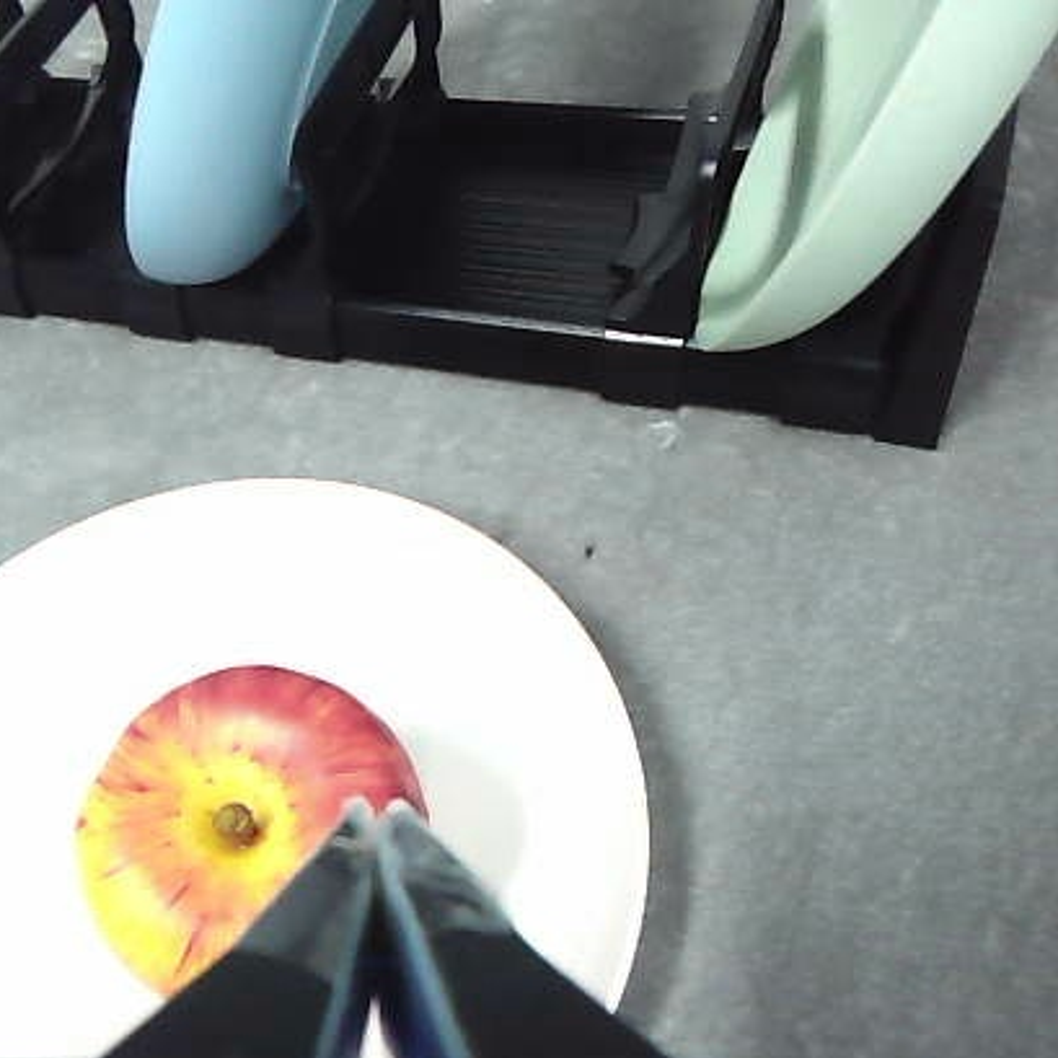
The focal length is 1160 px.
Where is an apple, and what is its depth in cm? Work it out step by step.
Pixel: (234, 774)
Opposite edges: (89, 902), (361, 705)
Apparent size = √((361 − 89)² + (902 − 705)²) = 336 px
True size ≈ 6.2 cm
Depth = focal length × true size ÷ apparent size = 1160 × 6.2 ÷ 336 = 21.4 cm
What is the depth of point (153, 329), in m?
0.397
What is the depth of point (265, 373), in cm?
38.1
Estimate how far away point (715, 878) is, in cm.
26.3
